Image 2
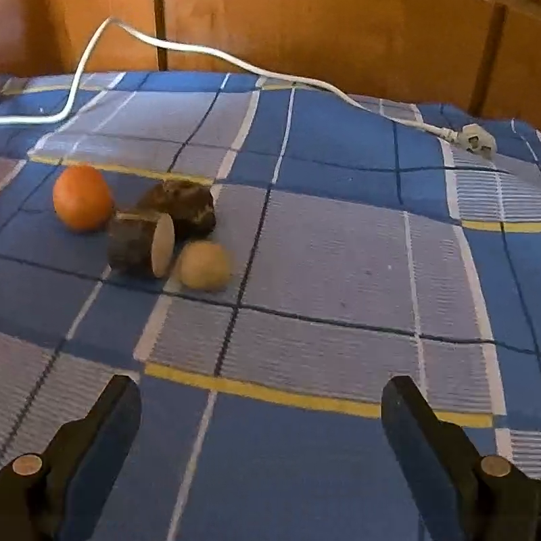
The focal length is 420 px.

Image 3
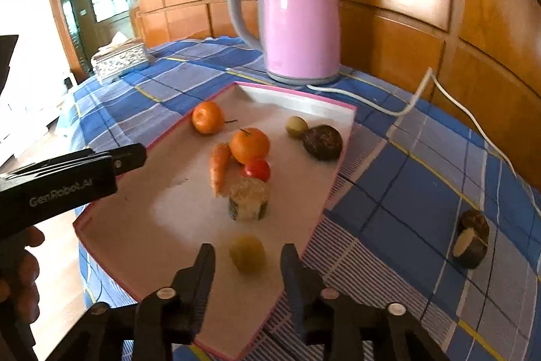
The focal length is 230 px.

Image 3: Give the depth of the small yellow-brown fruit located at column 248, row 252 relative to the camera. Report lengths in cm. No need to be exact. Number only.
16

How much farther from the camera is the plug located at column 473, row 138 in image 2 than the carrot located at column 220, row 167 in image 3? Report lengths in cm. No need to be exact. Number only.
11

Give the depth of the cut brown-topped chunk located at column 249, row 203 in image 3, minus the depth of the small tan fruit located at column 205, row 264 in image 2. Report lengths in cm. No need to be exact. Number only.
-3

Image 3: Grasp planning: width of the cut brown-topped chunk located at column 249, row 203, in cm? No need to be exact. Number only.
3

